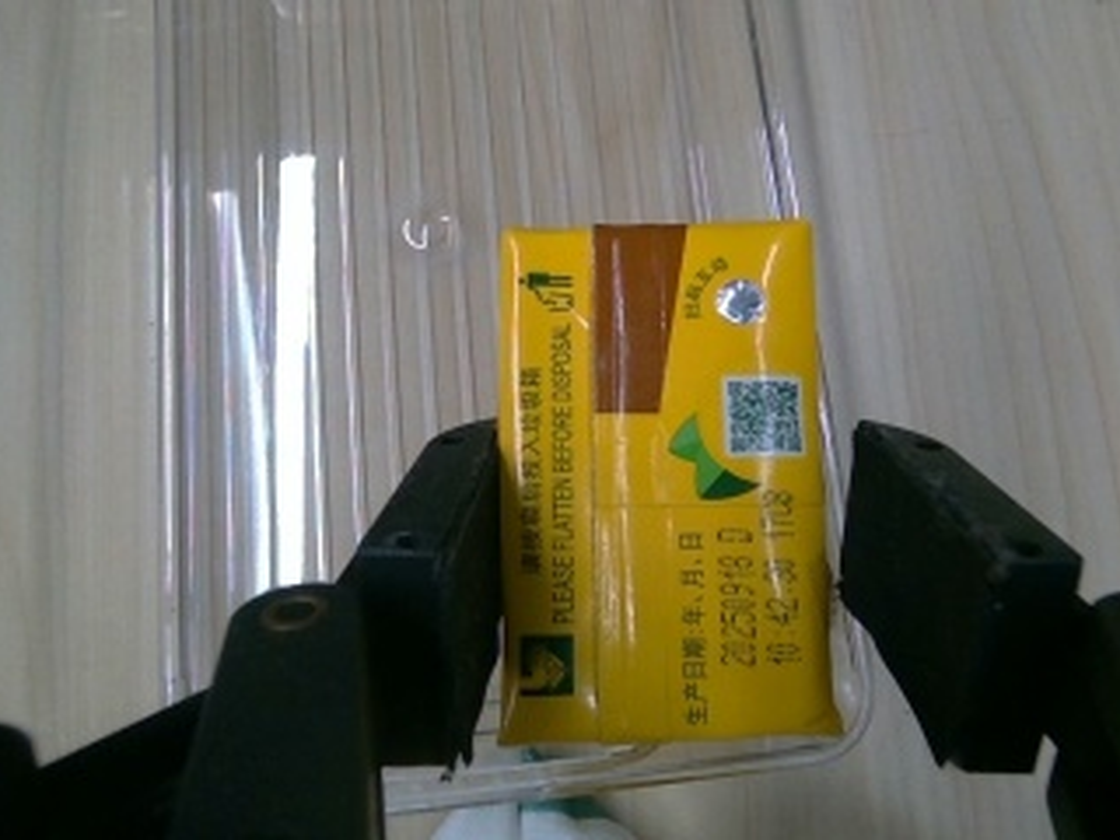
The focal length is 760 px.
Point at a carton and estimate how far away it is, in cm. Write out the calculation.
Position in the image: (663, 484)
Endpoints: (658, 224), (672, 741)
Apparent size = √((672 - 658)² + (741 - 224)²) = 517 px
Physical size ≈ 5.2 cm
Distance from the camera = focal length · physical size / apparent size = 760 · 5.2 / 517 = 7.6 cm
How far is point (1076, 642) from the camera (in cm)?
6.4
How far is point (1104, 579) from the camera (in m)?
0.203
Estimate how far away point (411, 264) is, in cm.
21.4
